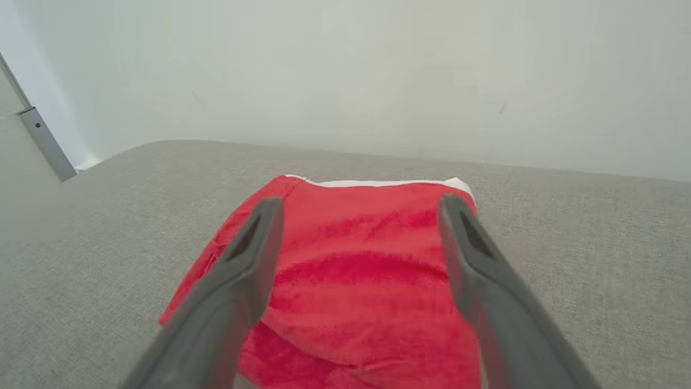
> is the camera less than 10 cm away from the spot at pixel <222, 273>
Return JSON.
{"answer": true}
> Which is farther out, the spot at pixel <21, 13> or the spot at pixel <284, 101>? Return JSON.
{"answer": "spot at pixel <21, 13>"}
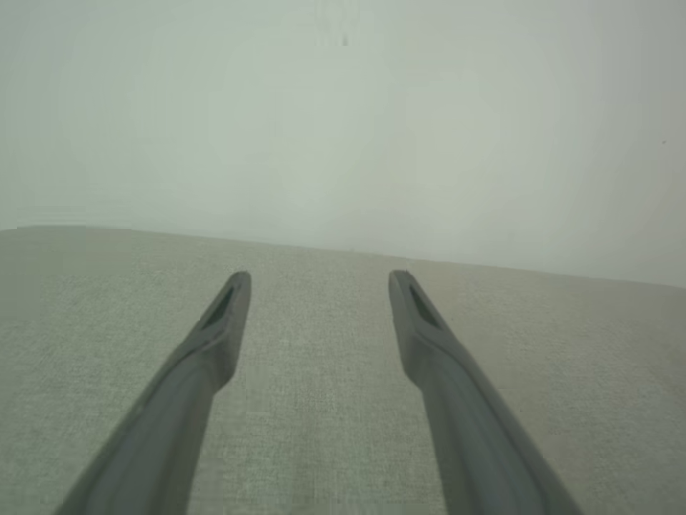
> is the camera less than 70 cm away from the spot at pixel <186, 119>
Return JSON.
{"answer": true}
> Which is farther out, the spot at pixel <511, 455> or the spot at pixel <154, 51>? Return JSON.
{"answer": "spot at pixel <154, 51>"}
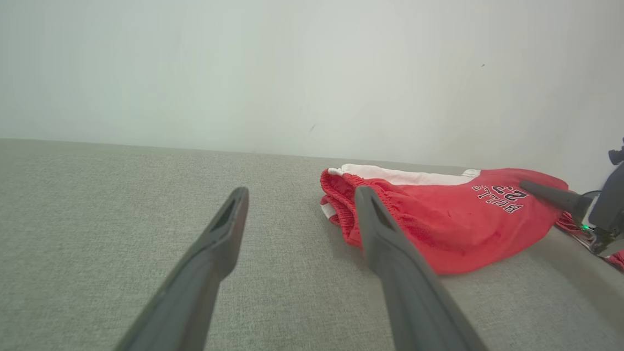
> is the camera less than 52 cm away from the spot at pixel <426, 149>
Return JSON.
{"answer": false}
> Which is farther out, the spot at pixel <489, 230> or the spot at pixel <291, 71>? Return JSON.
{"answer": "spot at pixel <291, 71>"}
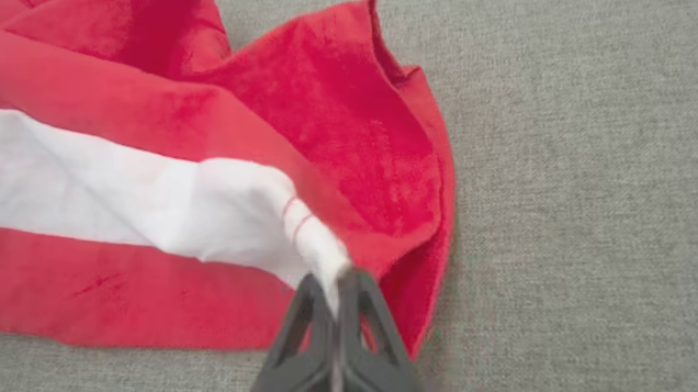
> is the camera less than 8 cm away from the spot at pixel <244, 172>
Return JSON.
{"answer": false}
> Which is farther out, the spot at pixel <246, 253> or the spot at pixel <202, 18>? Return JSON.
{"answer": "spot at pixel <202, 18>"}
